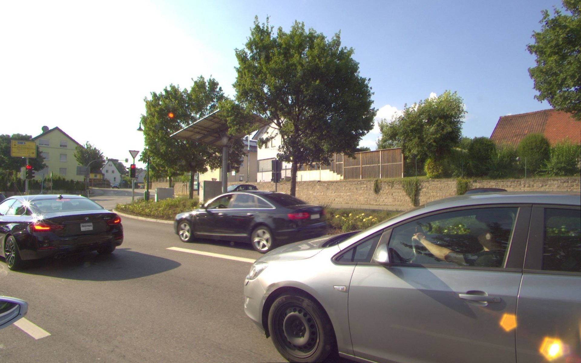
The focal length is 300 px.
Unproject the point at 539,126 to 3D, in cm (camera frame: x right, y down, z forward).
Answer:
(2764, -643, 3296)

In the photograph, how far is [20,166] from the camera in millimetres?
42110

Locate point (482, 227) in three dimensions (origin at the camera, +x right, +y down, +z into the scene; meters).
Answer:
(1.48, 0.30, 2.30)

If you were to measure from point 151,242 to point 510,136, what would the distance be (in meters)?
39.2

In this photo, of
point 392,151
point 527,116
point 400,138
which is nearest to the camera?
point 400,138

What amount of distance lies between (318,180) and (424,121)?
12.6 m

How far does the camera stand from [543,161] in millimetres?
17561

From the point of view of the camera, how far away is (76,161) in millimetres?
61862

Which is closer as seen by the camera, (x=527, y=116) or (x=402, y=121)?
(x=402, y=121)

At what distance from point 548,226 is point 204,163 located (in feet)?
60.8

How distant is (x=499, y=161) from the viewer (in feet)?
61.9

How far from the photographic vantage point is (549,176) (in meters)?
17.3

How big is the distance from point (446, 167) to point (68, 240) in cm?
2322

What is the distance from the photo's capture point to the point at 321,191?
28.8 m

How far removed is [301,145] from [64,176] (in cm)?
6790

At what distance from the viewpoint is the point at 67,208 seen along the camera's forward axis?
7.14 metres

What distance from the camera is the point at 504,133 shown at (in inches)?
1380

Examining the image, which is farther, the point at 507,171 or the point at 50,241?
the point at 507,171

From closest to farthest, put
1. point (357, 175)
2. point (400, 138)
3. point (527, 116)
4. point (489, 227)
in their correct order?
point (489, 227) → point (400, 138) → point (357, 175) → point (527, 116)

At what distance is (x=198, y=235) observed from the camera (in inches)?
324

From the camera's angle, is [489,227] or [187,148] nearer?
[489,227]

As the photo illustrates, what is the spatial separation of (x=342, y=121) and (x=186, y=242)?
22.3 feet

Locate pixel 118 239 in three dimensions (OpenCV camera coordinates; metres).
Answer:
(-3.71, 1.08, 6.39)
